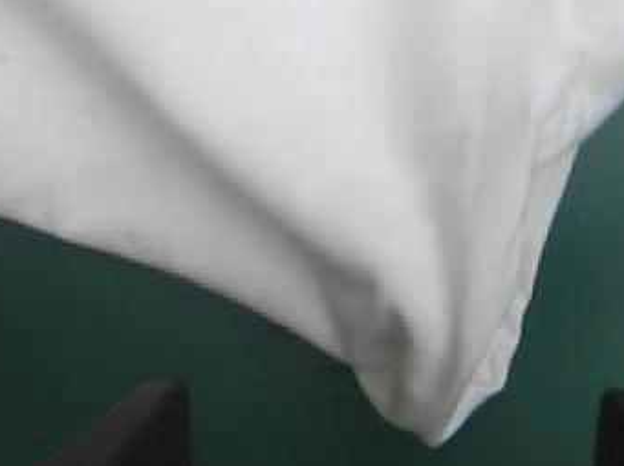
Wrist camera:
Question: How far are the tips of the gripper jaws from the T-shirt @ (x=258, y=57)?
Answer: The Euclidean distance from the gripper fingertips to the T-shirt @ (x=258, y=57) is 3.8 in.

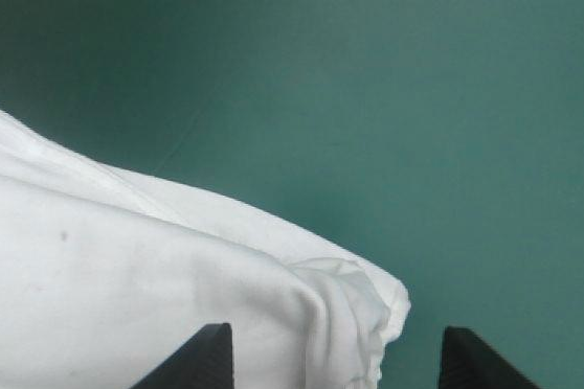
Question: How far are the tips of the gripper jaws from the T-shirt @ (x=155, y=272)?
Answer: The Euclidean distance from the gripper fingertips to the T-shirt @ (x=155, y=272) is 2.9 in.

